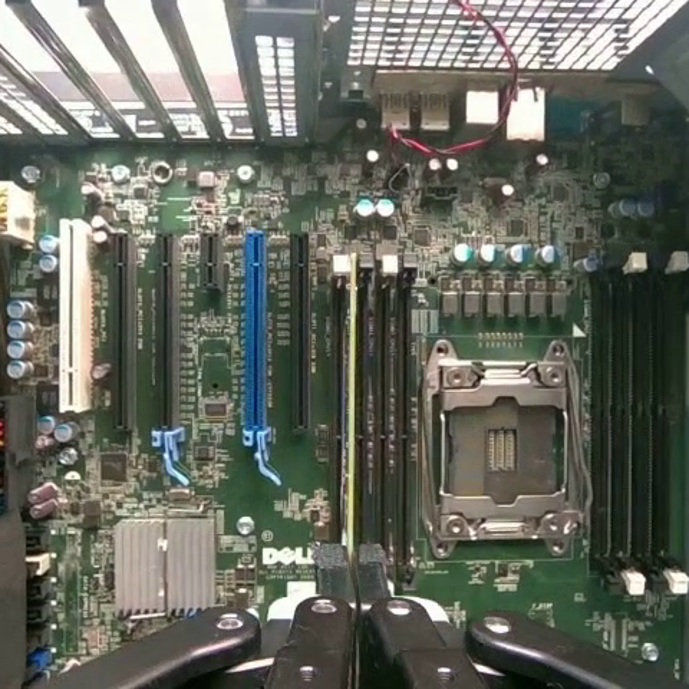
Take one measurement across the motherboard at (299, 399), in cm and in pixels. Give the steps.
Physical size ~ 30.6 cm
Edge pixels: (36, 399), (682, 399)
Apparent size = 682 - 36 = 646 px
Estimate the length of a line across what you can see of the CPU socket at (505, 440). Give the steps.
Physical size ~ 8.3 cm
Edge pixels: (505, 362), (505, 538)
Apparent size = 538 - 362 = 176 px
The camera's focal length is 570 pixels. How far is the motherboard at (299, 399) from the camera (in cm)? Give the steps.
Depth = focal length * physical size / apparent size = 570 * 30.6 / 646 = 27.0 cm
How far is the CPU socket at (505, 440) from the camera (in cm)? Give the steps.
Depth = focal length * physical size / apparent size = 570 * 8.3 / 176 = 26.9 cm
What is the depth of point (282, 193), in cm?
26.7
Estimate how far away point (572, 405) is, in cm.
26.7
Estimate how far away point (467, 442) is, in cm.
26.6
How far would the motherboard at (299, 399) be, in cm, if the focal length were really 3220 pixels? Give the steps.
Depth = focal length * physical size / apparent size = 3220 * 30.6 / 646 = 152.5 cm
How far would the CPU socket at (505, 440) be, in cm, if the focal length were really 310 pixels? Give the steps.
Depth = focal length * physical size / apparent size = 310 * 8.3 / 176 = 14.6 cm
